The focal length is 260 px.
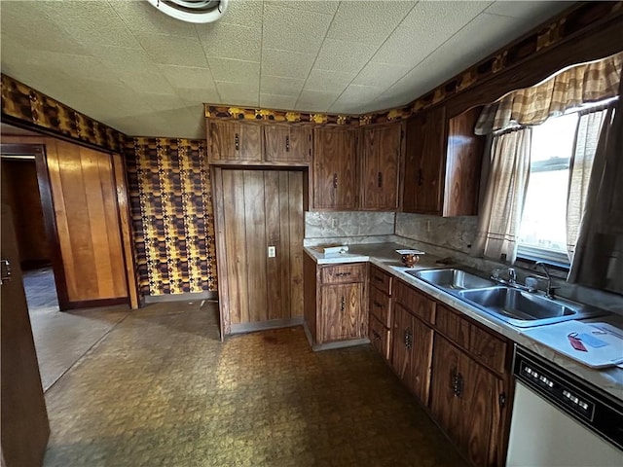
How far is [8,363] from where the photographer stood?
4.32ft

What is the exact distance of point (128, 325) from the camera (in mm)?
3236

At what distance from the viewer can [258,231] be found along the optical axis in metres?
3.03

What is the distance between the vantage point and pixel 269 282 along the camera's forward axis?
10.3 ft

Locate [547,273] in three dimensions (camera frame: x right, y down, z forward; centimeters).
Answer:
(137, 23, 152)

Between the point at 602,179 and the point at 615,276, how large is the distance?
1.56 feet

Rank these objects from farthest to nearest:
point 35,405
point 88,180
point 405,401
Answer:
point 88,180
point 405,401
point 35,405

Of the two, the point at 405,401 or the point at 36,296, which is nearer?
the point at 405,401

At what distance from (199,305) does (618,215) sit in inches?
163

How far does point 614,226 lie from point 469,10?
123 centimetres

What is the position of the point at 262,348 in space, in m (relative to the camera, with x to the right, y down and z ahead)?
(-0.51, 1.20, 2.72)

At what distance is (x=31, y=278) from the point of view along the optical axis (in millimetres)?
5148

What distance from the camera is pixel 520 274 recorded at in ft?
5.81

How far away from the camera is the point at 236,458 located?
156cm

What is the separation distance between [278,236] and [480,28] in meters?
2.40

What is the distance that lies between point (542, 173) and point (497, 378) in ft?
4.42

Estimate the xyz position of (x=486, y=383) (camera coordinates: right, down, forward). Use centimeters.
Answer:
(89, 77, 134)

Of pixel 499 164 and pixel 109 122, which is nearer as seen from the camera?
pixel 499 164

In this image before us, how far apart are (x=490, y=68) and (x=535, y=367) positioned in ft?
5.53

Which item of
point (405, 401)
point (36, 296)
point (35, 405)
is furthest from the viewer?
point (36, 296)

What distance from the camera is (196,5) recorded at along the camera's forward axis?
1162 millimetres

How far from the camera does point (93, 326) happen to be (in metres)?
3.21
